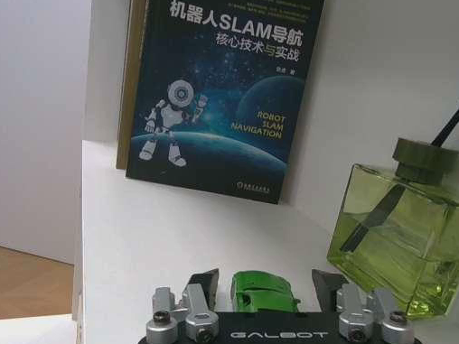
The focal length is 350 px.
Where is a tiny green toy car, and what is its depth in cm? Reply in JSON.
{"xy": [263, 293], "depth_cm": 19.3}
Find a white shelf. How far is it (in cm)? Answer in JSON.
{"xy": [159, 243], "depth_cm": 27.6}
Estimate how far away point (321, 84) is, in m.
0.394
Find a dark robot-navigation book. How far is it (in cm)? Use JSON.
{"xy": [222, 89], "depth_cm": 40.0}
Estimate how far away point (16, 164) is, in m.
1.941
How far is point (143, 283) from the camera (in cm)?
22.1
